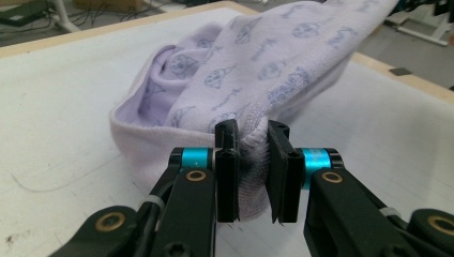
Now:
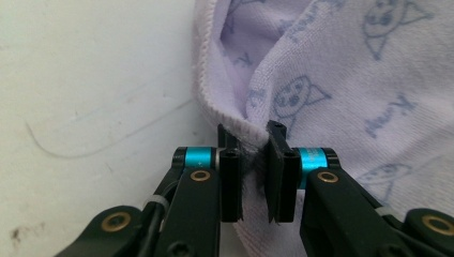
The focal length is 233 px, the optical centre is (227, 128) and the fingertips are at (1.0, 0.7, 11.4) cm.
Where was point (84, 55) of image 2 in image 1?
[52, 129]
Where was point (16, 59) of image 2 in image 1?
[1, 135]
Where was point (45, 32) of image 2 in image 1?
[22, 116]
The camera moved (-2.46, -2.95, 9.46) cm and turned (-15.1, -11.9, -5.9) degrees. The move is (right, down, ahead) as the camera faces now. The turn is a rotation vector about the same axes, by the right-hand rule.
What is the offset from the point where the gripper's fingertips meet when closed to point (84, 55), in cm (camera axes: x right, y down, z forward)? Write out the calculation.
Same point in image 1: (52, 129)
Lens distortion: small
Without the rotation = (52, 129) rotated by (15.1, 11.9, 5.9) degrees = (117, 55)
Shift in x = 117 - 84 = 33 px
Pixels from centre = 117 - 227 = -110 px
Depth = (focal length · move right - pixels from centre · move ahead) / shift = (233 · (-2.46) - (-110) · 9.46) / 33 = (-573.18 - (-1040.6)) / 33 = 467.42 / 33 = 14.2 cm
Right of the camera = (x - centre x) · depth / focal length = (84 - 227) · 14.2 / 233 = -8.7 cm
Down from the camera = (y - centre y) · depth / focal length = (55 - 128) · 14.2 / 233 = -4.4 cm
Offset = (right, down, depth) - fingertips = (-8.7, -4.4, 14.2) - (1.0, 0.7, 11.4) = (-9.7, -5.1, 2.8) cm
If I closed now, would that point be between the fingertips? no
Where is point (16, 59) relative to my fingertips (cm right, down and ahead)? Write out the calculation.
Same point in image 1: (1, 135)
Lens distortion: small
Without the rotation = (1, 135) rotated by (15.1, 11.9, 5.9) degrees = (77, 58)
Shift in x = 77 - 16 = 61 px
Pixels from centre = 77 - 227 = -150 px
Depth = (focal length · move right - pixels from centre · move ahead) / shift = (233 · (-2.46) - (-150) · 9.46) / 61 = (-573.18 - (-1419)) / 61 = 845.82 / 61 = 13.9 cm
Right of the camera = (x - centre x) · depth / focal length = (16 - 227) · 13.9 / 233 = -12.6 cm
Down from the camera = (y - centre y) · depth / focal length = (59 - 128) · 13.9 / 233 = -4.1 cm
Offset = (right, down, depth) - fingertips = (-12.6, -4.1, 13.9) - (1.0, 0.7, 11.4) = (-13.6, -4.8, 2.5) cm
If I closed now, would that point be between the fingertips? no
